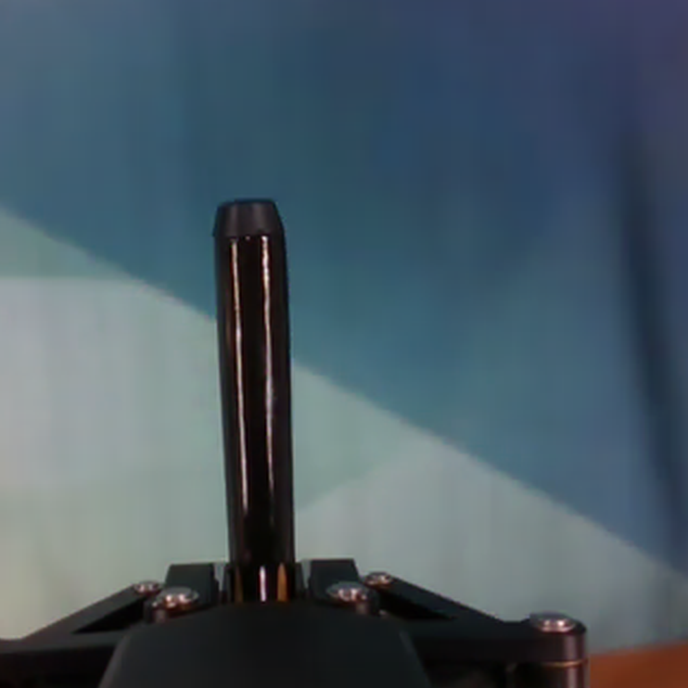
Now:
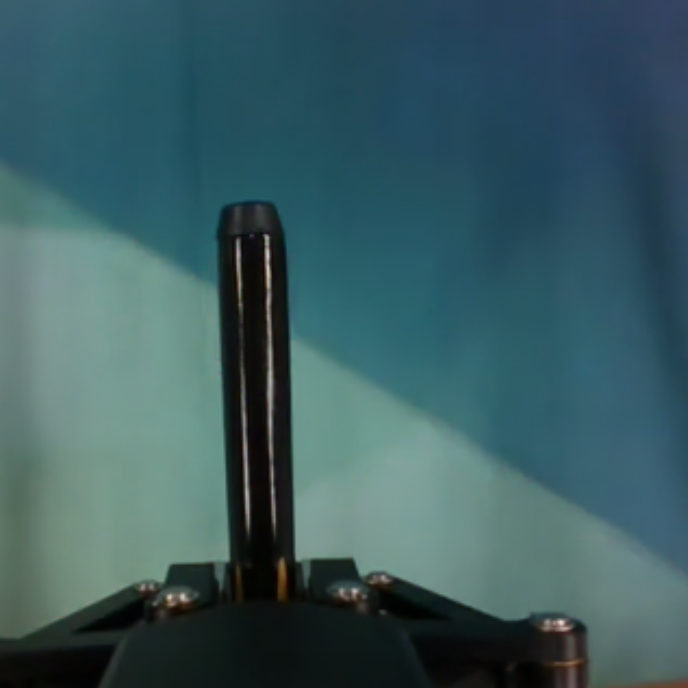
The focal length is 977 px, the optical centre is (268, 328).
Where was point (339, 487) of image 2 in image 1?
[345, 498]
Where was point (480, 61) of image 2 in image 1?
[470, 90]
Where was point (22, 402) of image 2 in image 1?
[64, 436]
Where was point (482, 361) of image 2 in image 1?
[473, 381]
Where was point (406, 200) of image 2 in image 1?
[400, 233]
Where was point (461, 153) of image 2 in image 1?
[451, 184]
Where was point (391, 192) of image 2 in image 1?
[385, 226]
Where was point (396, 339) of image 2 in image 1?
[392, 365]
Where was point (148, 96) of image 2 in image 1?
[153, 148]
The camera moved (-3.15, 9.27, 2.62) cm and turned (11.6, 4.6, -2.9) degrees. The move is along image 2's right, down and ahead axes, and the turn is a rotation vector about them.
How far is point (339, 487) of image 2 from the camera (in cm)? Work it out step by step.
In image 1: (345, 498)
Lens distortion: small
Without the rotation = (345, 498) rotated by (-11.6, -4.6, 2.9) degrees = (254, 713)
Parallax in y = 713 − 487 = 226 px
Pixels from centre = 713 − 328 = 385 px
Depth = (focal length × move down − pixels from centre × move ahead) ÷ parallax = (977 × 9.27 − 385 × 2.62) ÷ 226 = (9056.79 − 1008.7) ÷ 226 = 8048.09 ÷ 226 = 35.6 cm
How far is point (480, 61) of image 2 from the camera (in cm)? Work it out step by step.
In image 1: (470, 90)
Lens distortion: small
Without the rotation = (470, 90) rotated by (-11.6, -4.6, 2.9) degrees = (391, 302)
Parallax in y = 302 − 61 = 241 px
Pixels from centre = 302 − 328 = -26 px
Depth = (focal length × move down − pixels from centre × move ahead) ÷ parallax = (977 × 9.27 − (-26) × 2.62) ÷ 241 = (9056.79 − (-68.12)) ÷ 241 = 9124.91 ÷ 241 = 37.9 cm
